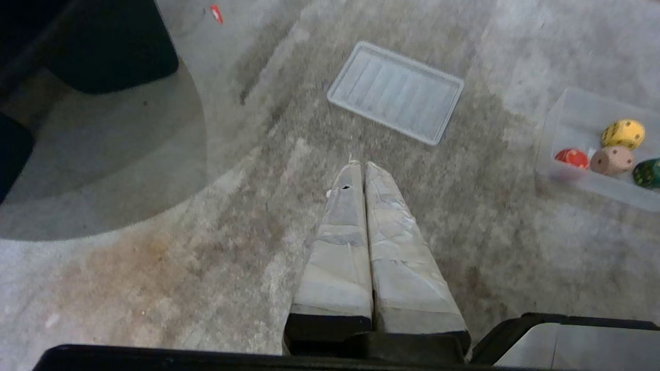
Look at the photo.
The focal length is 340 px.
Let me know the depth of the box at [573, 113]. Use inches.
about 28.9 inches
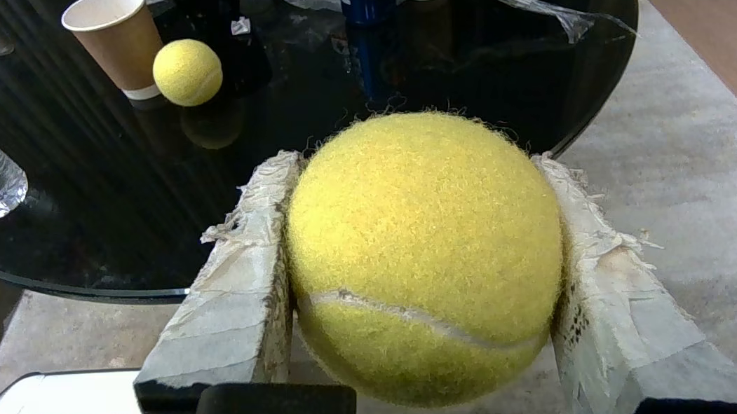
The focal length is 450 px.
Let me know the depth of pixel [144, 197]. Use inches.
about 16.2 inches
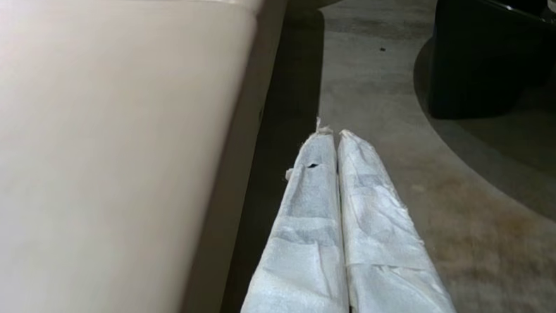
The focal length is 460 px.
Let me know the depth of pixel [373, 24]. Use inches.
about 61.9 inches
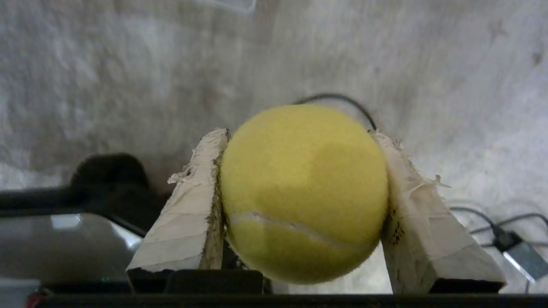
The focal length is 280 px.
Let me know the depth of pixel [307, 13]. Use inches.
about 17.6 inches
